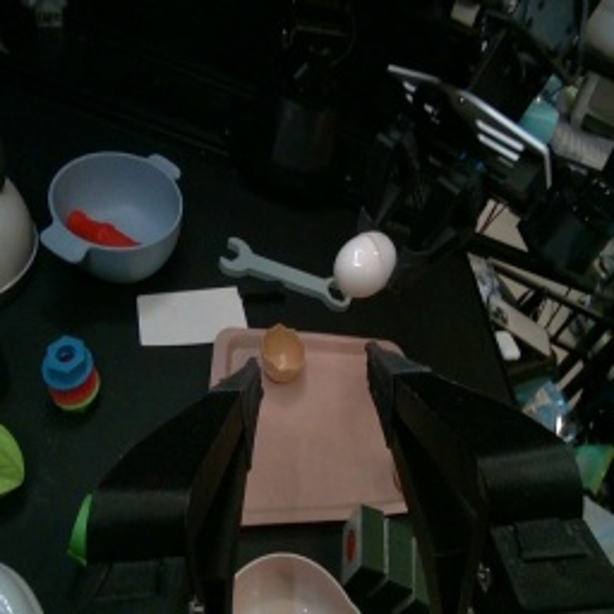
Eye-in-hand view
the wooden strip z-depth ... Wooden strip not visible
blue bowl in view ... True
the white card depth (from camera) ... 38 centimeters
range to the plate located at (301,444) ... 34 centimeters
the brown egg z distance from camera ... 35 centimeters
